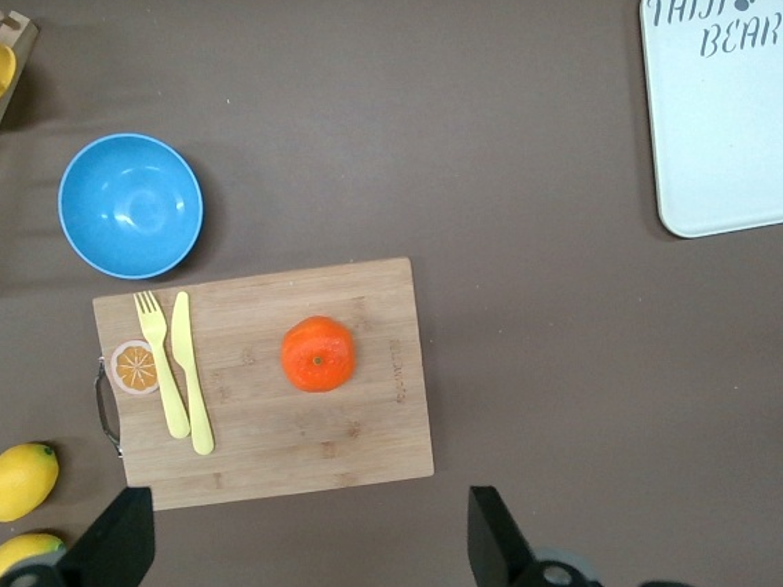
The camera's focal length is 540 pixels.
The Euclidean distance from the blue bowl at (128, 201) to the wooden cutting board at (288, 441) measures 295 millimeters.
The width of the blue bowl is 134 millimeters.
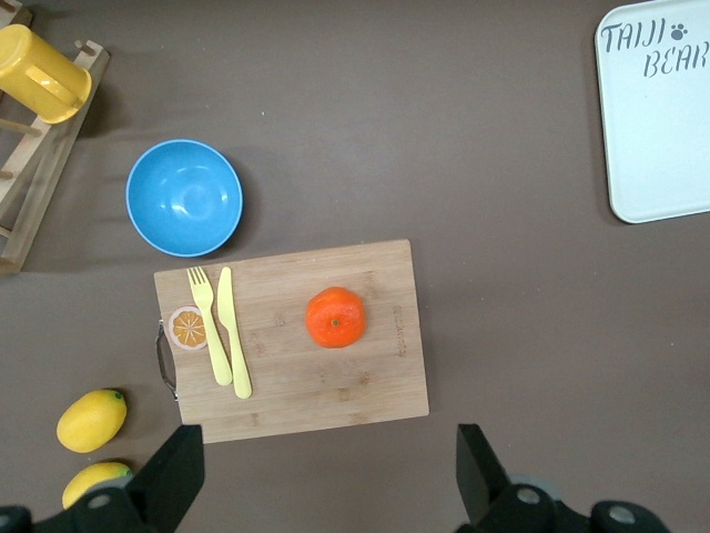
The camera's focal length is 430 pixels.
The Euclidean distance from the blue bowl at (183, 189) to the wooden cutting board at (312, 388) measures 300 millimeters.
